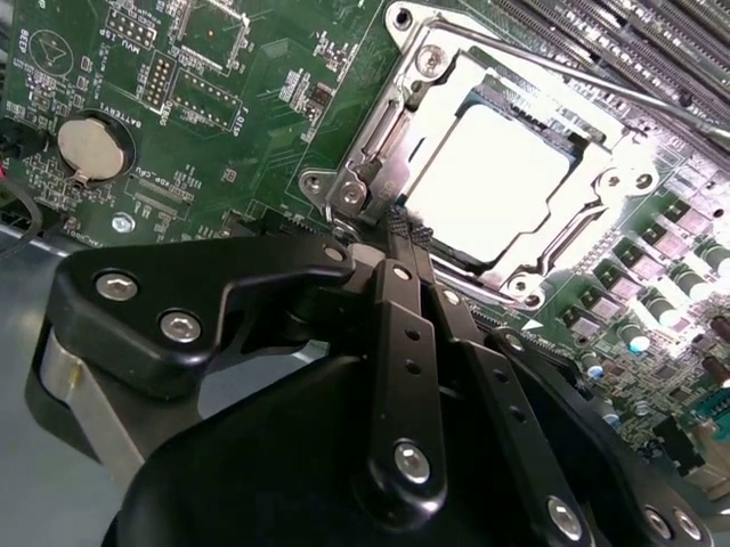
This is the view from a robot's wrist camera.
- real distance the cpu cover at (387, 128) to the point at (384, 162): 1.0 centimeters
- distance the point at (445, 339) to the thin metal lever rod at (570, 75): 8.8 centimeters
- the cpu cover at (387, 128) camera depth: 13.5 centimeters
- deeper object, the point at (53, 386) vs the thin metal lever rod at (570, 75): The thin metal lever rod at (570, 75)
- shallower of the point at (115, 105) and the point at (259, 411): The point at (259, 411)
